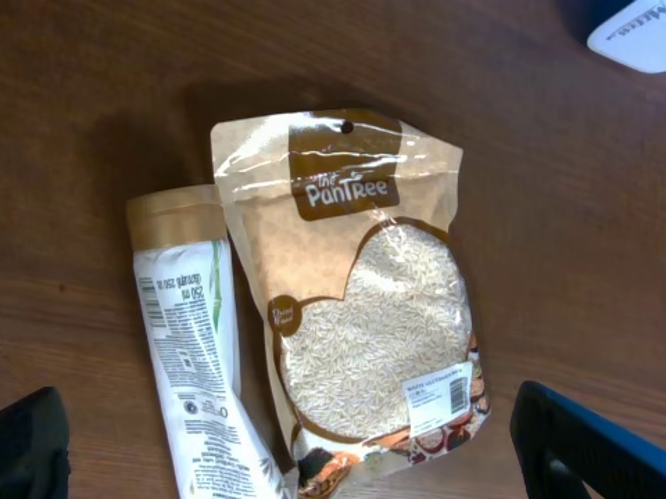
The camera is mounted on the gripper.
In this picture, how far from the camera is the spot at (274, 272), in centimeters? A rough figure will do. 26cm
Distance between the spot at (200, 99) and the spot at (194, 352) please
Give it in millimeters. 145mm
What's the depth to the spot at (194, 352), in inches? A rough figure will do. 8in
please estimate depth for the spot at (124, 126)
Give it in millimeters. 240mm
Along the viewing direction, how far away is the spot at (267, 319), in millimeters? 256mm
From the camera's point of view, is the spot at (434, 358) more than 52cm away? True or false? false
